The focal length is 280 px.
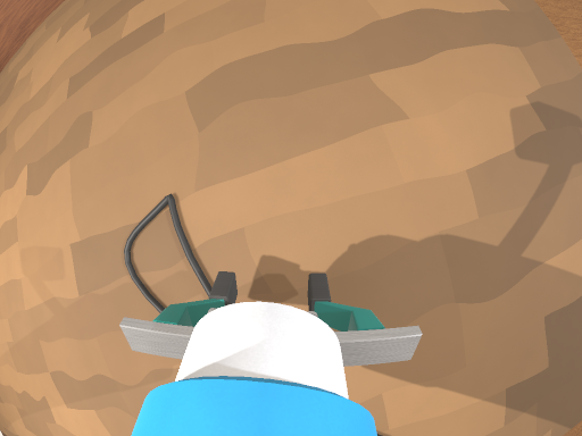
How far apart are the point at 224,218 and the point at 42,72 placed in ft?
1.26

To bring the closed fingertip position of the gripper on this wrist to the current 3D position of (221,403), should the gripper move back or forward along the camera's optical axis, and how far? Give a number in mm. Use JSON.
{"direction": "back", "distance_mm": 97}

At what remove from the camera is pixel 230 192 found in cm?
17.1

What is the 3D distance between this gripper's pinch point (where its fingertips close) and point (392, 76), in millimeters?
152

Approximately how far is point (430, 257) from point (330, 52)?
15.0 cm

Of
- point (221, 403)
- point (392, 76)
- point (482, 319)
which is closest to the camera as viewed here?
point (221, 403)

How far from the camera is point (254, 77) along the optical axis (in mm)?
175

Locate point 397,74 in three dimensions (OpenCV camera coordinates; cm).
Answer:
(7.1, -9.7, 15.9)

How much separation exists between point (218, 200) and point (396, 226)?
0.11 meters

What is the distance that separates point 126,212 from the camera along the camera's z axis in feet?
0.61

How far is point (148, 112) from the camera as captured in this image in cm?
18.9

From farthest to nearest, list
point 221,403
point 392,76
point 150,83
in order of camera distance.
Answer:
point 150,83 > point 392,76 > point 221,403

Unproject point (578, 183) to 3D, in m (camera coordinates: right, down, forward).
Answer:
(0.221, -0.027, 0.128)

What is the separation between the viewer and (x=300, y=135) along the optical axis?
166 mm

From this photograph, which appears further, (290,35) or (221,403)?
(290,35)

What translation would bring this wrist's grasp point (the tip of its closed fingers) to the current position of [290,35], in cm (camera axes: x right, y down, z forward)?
(1.0, -17.1, 3.0)

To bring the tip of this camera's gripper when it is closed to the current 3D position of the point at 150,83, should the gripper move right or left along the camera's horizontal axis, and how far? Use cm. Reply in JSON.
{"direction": "left", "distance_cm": 10.8}

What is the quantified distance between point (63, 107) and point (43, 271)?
0.592ft

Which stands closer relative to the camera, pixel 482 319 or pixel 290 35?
pixel 482 319

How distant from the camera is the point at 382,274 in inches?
5.98

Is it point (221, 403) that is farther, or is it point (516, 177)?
point (516, 177)

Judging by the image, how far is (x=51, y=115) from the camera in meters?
0.22

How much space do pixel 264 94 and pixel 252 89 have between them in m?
0.01

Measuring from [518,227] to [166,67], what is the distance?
0.954ft

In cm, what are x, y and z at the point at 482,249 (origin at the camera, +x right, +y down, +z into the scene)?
(11.9, 1.9, 14.2)

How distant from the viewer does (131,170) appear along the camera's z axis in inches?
7.36

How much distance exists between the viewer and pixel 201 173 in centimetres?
17.6
